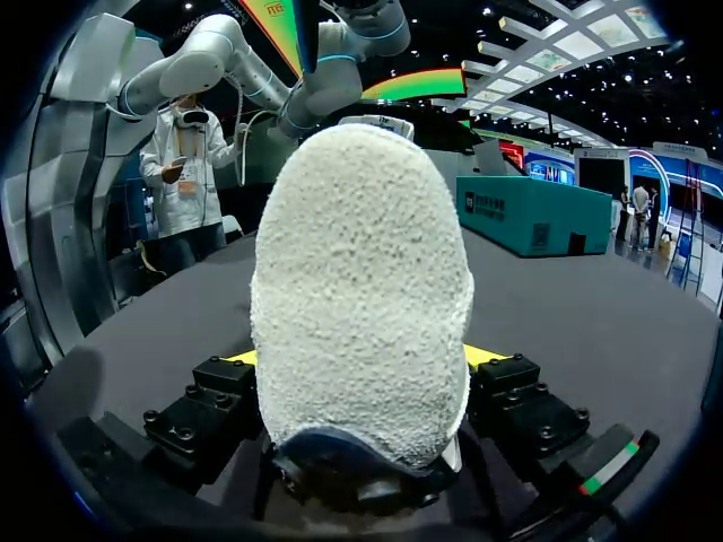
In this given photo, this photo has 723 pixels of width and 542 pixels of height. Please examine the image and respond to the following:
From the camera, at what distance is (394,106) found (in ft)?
7.181

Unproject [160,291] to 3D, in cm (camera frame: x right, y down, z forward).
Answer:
(-30.6, 4.7, 26.3)

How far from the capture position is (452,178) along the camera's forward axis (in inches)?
93.70

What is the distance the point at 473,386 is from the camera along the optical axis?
0.076m

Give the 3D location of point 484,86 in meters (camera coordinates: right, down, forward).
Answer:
(3.520, -5.111, 4.965)

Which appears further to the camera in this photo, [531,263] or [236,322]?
[531,263]

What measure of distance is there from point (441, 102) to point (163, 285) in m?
7.318

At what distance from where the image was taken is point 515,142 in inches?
217.46

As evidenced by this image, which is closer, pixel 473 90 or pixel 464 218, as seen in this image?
pixel 464 218

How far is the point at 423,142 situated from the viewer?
7.742 feet

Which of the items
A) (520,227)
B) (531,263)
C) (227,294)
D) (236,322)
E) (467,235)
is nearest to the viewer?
(236,322)

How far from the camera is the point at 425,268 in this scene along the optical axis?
2.11 inches

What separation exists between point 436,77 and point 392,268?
692.8 centimetres

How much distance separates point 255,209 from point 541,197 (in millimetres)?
2649

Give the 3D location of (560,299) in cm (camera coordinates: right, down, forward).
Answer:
(23.3, 4.6, 21.0)

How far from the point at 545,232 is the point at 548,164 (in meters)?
7.633

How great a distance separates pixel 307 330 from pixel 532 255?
1.425 feet

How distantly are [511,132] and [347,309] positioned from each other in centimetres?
802.8

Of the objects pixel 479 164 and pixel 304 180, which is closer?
pixel 304 180

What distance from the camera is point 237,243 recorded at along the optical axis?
0.537m

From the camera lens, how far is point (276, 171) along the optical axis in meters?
2.401

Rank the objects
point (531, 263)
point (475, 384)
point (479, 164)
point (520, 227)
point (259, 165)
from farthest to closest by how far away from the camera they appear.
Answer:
point (259, 165) > point (479, 164) > point (520, 227) > point (531, 263) > point (475, 384)

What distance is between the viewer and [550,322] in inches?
6.86
